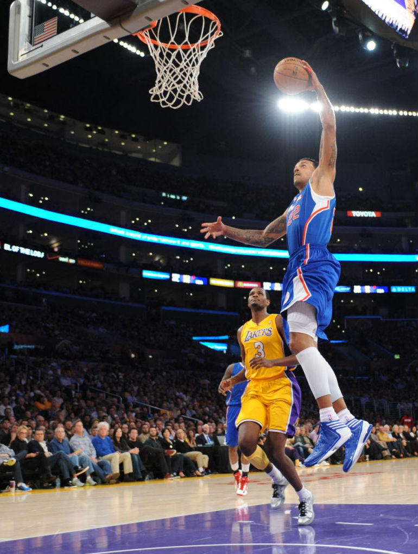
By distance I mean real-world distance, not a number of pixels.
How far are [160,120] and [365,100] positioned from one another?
13948 mm

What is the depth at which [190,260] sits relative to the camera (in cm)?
4431

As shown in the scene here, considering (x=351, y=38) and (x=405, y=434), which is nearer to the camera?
(x=405, y=434)

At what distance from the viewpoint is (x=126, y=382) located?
23984 mm

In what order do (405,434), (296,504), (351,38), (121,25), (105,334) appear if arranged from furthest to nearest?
(105,334) > (351,38) > (405,434) > (296,504) > (121,25)

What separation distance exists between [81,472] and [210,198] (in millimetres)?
33266

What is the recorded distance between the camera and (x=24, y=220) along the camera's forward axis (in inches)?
1389

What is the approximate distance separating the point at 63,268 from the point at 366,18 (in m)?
27.7

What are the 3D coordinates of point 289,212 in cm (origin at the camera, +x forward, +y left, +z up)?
(511, -66, 53)

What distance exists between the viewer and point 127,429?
1348cm

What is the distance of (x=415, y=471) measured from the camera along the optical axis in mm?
12828

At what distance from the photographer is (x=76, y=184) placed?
3569 cm

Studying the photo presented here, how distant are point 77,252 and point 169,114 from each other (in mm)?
11339

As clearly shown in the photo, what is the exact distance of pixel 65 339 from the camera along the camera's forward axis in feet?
94.6

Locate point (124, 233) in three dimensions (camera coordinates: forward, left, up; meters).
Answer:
(37.59, 5.12, 2.63)

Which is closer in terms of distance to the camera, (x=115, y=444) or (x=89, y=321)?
(x=115, y=444)

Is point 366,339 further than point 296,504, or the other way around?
point 366,339

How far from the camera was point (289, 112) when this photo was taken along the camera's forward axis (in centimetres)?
3981

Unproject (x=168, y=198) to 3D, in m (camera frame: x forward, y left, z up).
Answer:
(40.69, 2.67, 5.15)

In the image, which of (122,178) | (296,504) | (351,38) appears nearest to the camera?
(296,504)

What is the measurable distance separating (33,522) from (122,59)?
101ft

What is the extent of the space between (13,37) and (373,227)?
42.3 meters

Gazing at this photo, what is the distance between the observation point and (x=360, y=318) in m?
45.9
